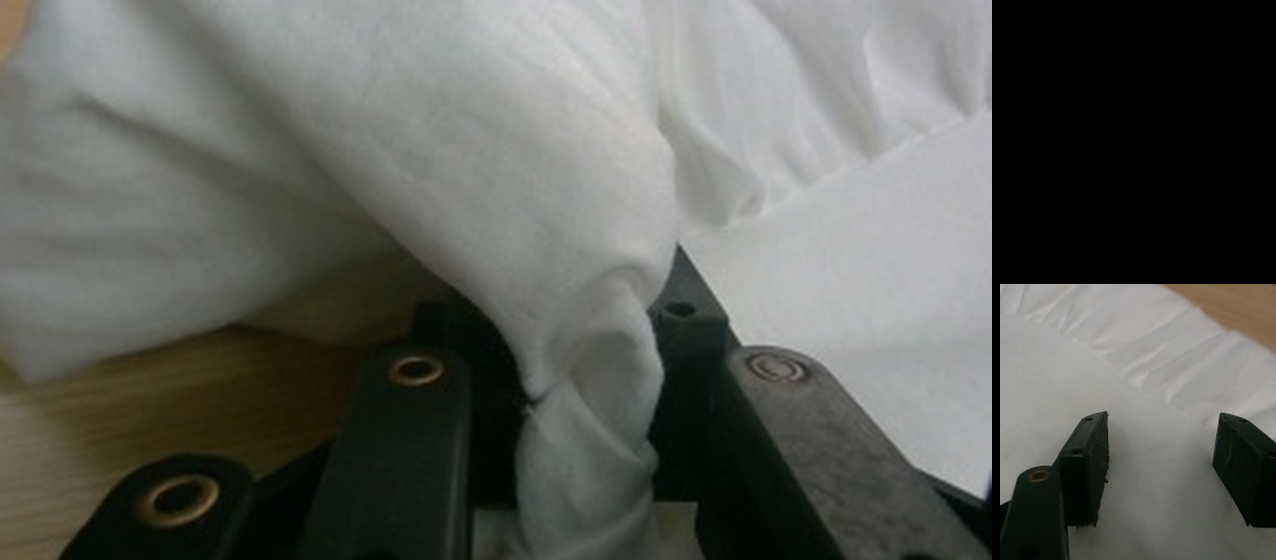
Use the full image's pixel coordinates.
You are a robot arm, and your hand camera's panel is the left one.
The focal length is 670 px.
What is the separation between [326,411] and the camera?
0.102 m

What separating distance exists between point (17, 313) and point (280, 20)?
0.050 meters

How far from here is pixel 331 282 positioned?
0.094 m

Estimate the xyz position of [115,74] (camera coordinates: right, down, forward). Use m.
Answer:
(-0.044, -0.024, 0.075)

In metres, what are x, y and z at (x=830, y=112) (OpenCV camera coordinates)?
(0.104, -0.052, 0.203)

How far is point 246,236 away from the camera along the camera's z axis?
85 mm

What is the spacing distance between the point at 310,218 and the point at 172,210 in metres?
0.017

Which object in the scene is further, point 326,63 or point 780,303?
point 780,303

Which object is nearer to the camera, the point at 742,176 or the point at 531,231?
the point at 531,231

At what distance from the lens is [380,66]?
7.3 cm

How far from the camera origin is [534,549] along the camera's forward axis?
0.079 metres

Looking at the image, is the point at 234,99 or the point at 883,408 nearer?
the point at 234,99

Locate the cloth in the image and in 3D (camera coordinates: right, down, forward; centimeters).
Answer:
(354, 108), at (-1.6, -1.9, 7.2)

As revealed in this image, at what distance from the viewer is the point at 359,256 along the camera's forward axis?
0.090 metres

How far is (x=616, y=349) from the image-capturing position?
0.075m

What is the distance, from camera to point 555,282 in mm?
74

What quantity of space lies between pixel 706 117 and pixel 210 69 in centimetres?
13.5

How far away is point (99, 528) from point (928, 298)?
0.195 metres
